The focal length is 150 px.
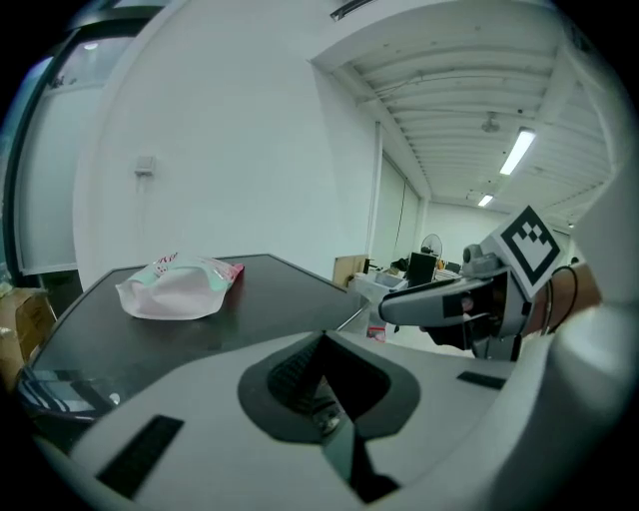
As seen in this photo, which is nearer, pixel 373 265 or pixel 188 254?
pixel 188 254

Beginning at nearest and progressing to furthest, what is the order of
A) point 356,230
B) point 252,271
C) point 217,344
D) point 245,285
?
1. point 217,344
2. point 245,285
3. point 252,271
4. point 356,230

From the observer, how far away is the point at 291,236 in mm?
993

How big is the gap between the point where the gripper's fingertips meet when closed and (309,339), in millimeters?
22

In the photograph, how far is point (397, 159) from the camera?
7.185 feet

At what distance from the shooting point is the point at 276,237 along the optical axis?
0.920 meters

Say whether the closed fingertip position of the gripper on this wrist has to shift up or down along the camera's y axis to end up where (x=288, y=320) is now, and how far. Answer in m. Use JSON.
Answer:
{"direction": "down", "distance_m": 0.044}

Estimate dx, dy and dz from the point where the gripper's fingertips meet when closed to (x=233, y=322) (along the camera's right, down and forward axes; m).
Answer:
(-0.131, 0.043, 0.081)

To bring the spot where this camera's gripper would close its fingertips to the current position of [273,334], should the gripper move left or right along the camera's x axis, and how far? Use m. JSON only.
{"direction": "left", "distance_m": 0.068}

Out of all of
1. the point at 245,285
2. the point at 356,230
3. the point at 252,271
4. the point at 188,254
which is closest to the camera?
the point at 245,285

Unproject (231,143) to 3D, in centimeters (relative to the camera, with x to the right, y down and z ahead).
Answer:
(-44.8, -58.7, 60.0)

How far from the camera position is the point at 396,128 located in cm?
162.1

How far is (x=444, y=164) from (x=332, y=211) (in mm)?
2933

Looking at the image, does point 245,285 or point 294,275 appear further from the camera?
point 294,275

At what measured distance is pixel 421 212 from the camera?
3.971 meters

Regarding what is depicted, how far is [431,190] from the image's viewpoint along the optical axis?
3647 mm

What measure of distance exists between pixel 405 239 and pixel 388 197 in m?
1.746

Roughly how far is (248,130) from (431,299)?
1016mm

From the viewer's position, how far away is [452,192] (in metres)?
3.208

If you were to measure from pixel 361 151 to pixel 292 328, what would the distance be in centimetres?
171.6

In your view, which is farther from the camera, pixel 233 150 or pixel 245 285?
pixel 233 150

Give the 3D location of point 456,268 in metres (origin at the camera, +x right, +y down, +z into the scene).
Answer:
(4.134, 0.367, 3.537)

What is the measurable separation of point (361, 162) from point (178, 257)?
65.72 inches

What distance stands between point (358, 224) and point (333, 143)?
81.7 centimetres

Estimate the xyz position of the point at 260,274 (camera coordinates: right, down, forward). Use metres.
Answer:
(-0.157, 0.050, 0.389)

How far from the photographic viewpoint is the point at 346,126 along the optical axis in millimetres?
1106

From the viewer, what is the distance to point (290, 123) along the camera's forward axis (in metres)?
0.771
